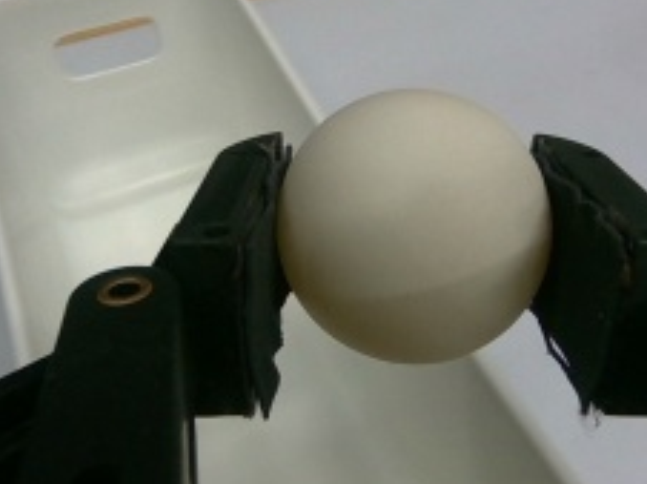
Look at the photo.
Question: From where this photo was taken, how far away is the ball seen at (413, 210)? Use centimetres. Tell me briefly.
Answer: The ball seen at (413, 210) sits 8.4 centimetres from the camera.

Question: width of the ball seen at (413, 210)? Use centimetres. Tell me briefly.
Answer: Width-wise, the ball seen at (413, 210) comes in at 4.0 centimetres.

